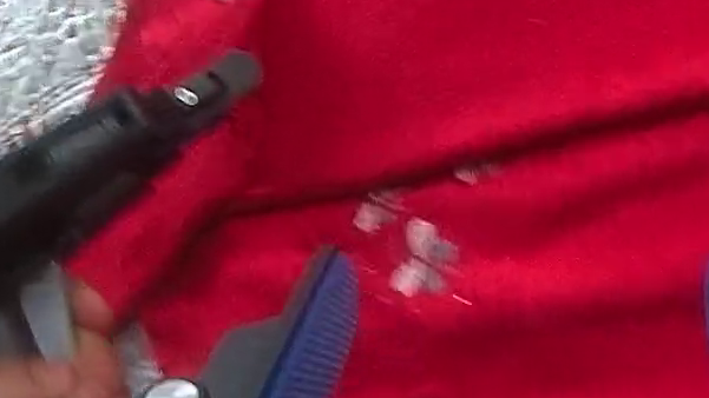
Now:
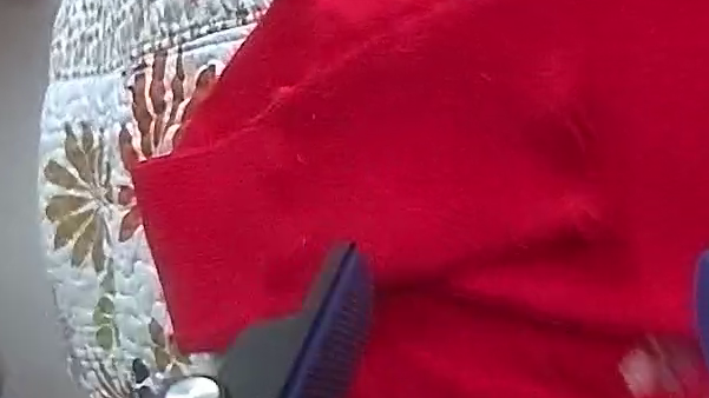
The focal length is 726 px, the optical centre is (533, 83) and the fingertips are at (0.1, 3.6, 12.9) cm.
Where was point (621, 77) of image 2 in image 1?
[325, 26]
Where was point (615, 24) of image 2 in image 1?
out of view
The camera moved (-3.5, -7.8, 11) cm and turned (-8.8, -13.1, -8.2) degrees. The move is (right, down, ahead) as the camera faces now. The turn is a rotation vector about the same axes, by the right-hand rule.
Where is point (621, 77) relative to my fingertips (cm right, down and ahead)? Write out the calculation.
Same point in image 1: (325, 26)
Lens distortion: small
Without the rotation = (325, 26) rotated by (8.8, 13.1, 8.2) degrees = (511, -102)
Parallax in y = -102 − 77 = -179 px
Pixels from centre = -102 − 83 = -185 px
Depth = (focal length × move down − pixels from centre × move ahead) / parallax = (726 × (-7.8) − (-185) × 11) / (-179) = (-5662.8 − (-2035)) / (-179) = -3627.8 / (-179) = 20.3 cm
Right of the camera = (x − centre x) × depth / focal length = (621 − 533) × 20.3 / 726 = 2.5 cm
Down from the camera = (y − centre y) × depth / focal length = (77 − 83) × 20.3 / 726 = -0.2 cm
From the fingertips = (right, down, depth) − fingertips = (2.5, -0.2, 20.3) − (0.1, 3.6, 12.9) = (2.4, -3.8, 7.4) cm
Would the fingertips close on that exact spot? no
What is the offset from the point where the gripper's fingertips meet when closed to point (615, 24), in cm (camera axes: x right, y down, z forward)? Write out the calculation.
Same point in image 1: out of view, so can't triangulate
Estimated depth ≈ 19.9 cm
Right of the camera = (x − centre x) × depth / focal length = (615 − 533) × 19.9 / 726 = 2.2 cm
Down from the camera = (y − centre y) × depth / focal length = (24 − 83) × 19.9 / 726 = -1.6 cm
From the fingertips = (right, down, depth) − fingertips = (2.2, -1.6, 19.9) − (0.1, 3.6, 12.9) = (2.1, -5.2, 7.0) cm
Would the fingertips close on that exact spot? no
